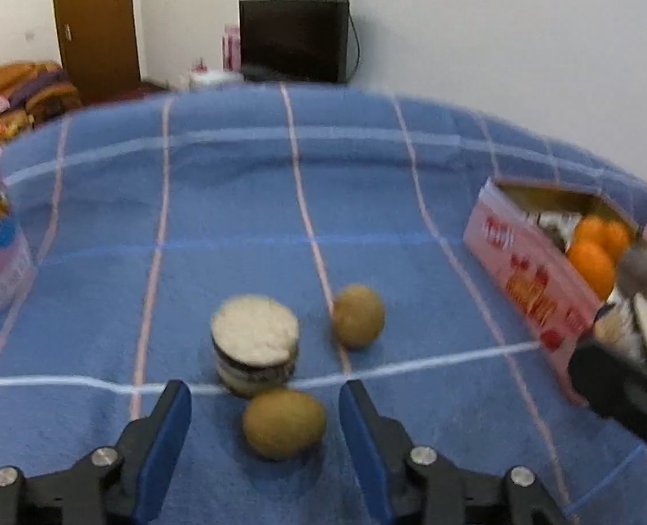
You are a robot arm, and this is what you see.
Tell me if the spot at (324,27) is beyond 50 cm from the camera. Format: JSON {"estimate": true}
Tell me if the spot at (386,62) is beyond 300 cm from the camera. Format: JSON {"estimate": false}
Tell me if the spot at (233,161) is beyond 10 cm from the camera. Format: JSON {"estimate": true}
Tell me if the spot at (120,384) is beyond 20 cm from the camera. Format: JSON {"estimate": false}
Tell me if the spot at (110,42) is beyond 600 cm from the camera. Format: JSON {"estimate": false}
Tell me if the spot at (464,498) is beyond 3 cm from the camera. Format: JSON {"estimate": true}
